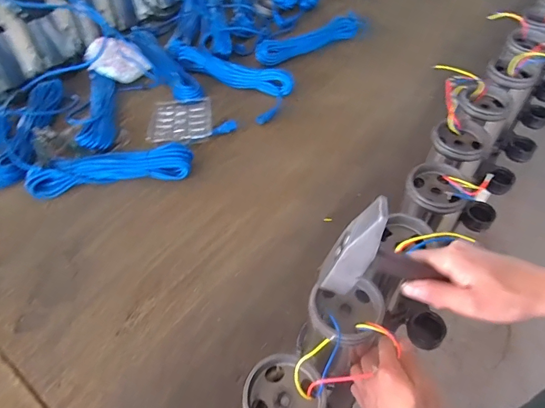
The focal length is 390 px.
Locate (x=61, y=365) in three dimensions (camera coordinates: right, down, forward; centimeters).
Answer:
(-33.9, 26.0, 62.3)

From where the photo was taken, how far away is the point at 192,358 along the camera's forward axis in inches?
24.46

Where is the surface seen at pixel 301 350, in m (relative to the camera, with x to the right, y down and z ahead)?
(0.045, 0.225, 0.596)

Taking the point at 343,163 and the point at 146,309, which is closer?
the point at 146,309

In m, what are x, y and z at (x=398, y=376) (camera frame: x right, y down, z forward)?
(0.142, 0.195, 0.438)

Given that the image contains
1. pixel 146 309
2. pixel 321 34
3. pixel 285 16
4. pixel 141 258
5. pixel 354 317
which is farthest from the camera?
pixel 285 16

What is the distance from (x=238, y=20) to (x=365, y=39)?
404mm

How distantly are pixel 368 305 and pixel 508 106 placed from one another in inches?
20.65

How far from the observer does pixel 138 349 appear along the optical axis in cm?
63.1

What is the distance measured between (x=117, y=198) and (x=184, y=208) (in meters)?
0.145

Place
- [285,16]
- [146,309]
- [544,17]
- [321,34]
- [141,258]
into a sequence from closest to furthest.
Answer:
[146,309] < [141,258] < [544,17] < [321,34] < [285,16]

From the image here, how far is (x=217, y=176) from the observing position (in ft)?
2.987

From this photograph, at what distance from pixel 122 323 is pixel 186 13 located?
3.422 feet

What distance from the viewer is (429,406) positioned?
0.413m

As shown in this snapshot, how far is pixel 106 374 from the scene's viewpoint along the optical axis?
24.11 inches

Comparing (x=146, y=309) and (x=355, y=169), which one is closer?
(x=146, y=309)

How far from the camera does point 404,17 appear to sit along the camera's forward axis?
1328mm

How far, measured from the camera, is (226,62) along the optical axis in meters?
1.088

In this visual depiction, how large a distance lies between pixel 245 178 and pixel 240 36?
0.537 metres

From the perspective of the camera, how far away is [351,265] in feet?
1.255

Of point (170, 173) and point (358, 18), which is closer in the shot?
point (170, 173)

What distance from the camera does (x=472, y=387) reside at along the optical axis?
1.263 m

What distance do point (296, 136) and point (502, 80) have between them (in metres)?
0.451
